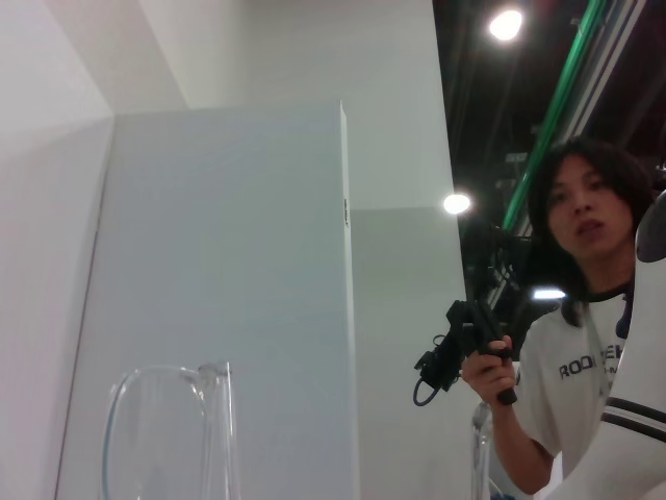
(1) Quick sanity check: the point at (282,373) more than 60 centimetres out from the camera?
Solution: Yep.
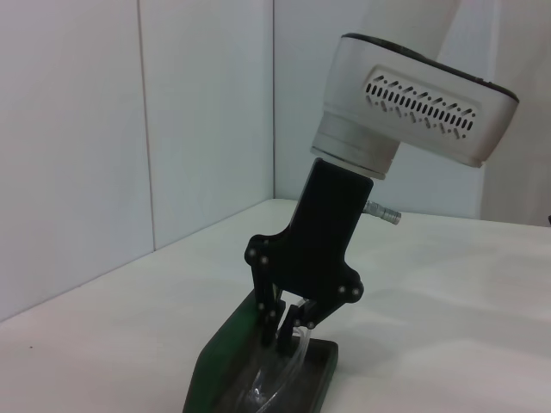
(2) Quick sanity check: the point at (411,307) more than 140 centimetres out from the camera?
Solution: Nope.
